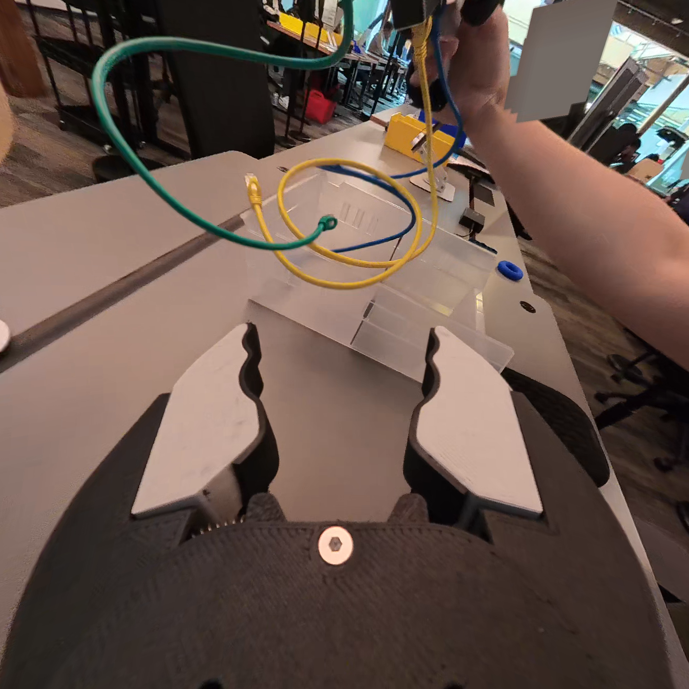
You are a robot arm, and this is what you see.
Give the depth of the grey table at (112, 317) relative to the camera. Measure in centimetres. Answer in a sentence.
From where the picture was taken, the grey table at (112, 317) is about 26.9 cm away.
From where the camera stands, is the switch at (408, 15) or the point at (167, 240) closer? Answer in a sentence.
Looking at the switch at (408, 15) and the point at (167, 240), the camera sits closer to the switch at (408, 15).
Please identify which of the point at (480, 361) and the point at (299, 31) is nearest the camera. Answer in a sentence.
Depth-wise, of the point at (480, 361) and the point at (299, 31), the nearer is the point at (480, 361).
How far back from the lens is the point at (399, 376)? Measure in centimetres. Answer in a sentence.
The range from the camera to the point at (399, 376) is 33.9 cm.
